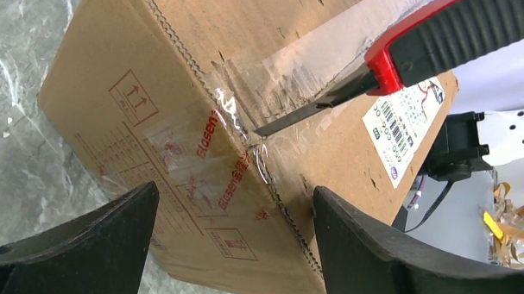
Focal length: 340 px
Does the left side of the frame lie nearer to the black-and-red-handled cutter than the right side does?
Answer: no
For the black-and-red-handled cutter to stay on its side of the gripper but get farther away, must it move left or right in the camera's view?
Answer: right
